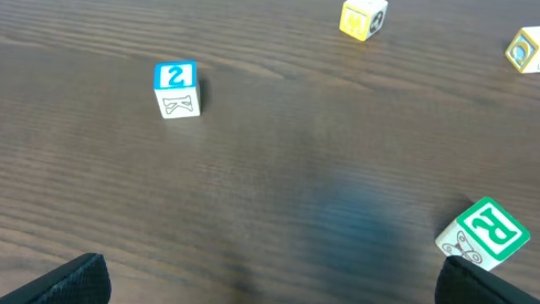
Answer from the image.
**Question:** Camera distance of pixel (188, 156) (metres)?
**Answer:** 0.255 m

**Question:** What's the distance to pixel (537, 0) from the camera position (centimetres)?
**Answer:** 39.6 cm

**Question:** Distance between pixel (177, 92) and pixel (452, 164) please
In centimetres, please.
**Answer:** 20.3 cm

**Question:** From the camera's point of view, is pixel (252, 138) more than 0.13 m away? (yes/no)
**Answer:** yes

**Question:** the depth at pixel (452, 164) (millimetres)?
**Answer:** 257 mm

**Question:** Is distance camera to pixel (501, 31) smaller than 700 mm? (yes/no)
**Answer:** yes

